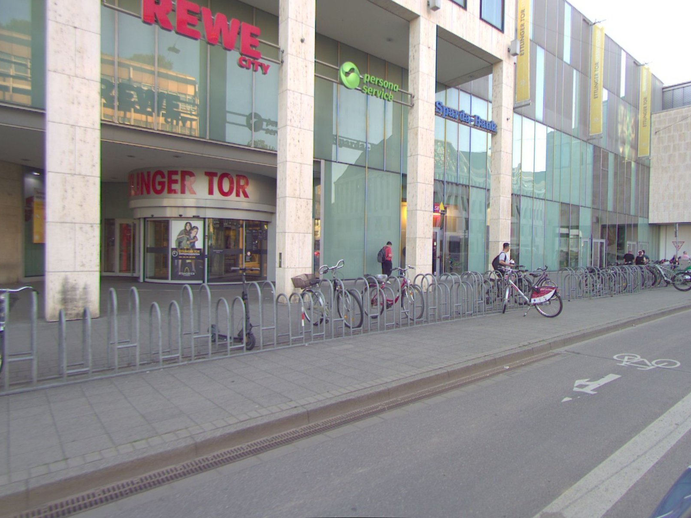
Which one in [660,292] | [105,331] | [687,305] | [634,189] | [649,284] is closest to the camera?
[105,331]

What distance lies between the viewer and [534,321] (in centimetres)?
859

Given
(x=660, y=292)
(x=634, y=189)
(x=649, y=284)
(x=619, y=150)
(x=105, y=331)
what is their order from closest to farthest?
(x=105, y=331)
(x=660, y=292)
(x=649, y=284)
(x=619, y=150)
(x=634, y=189)

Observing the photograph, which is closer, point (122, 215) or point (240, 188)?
point (240, 188)

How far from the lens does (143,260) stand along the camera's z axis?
1672 centimetres

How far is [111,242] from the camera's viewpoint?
65.4ft

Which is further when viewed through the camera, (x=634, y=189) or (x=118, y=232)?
(x=634, y=189)

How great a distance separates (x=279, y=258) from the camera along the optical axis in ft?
38.2

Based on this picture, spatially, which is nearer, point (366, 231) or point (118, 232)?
point (366, 231)

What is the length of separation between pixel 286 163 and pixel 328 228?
5.19 meters

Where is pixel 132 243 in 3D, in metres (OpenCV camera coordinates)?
(-9.53, -0.70, 19.56)

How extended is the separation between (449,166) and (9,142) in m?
16.7

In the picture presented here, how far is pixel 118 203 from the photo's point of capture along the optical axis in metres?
19.8

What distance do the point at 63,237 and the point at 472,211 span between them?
17977 millimetres

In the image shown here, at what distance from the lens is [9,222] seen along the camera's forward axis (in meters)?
15.6

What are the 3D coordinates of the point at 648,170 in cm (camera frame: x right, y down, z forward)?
(2803, -784, 3866)

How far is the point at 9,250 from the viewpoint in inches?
613

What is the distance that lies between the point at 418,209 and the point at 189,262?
8596mm

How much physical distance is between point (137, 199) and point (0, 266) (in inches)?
196

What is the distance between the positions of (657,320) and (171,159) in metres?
14.4

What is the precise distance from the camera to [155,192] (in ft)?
51.5

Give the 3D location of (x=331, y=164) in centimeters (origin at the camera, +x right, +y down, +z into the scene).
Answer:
(-51, -345, 1627)

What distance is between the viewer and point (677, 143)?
121 ft
